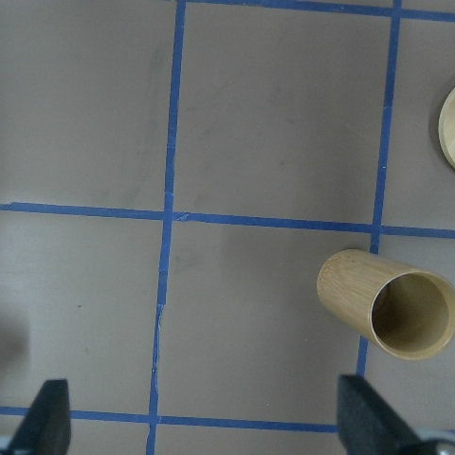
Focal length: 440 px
Prompt: Which way is the tan wooden cup @ (x=405, y=307) from the gripper, left or right? Reply in plain English.
Response: Right!

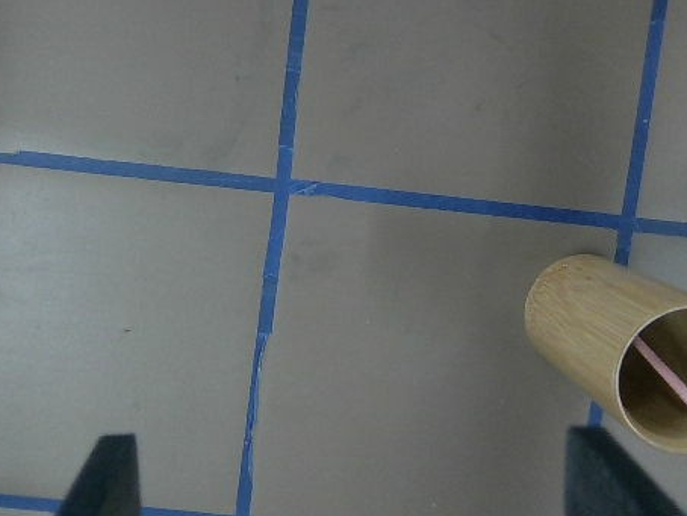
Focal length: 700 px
Prompt: Which way is the tan wooden cup @ (x=586, y=310) from the gripper, left or right? Reply in plain English.
Response: Right!

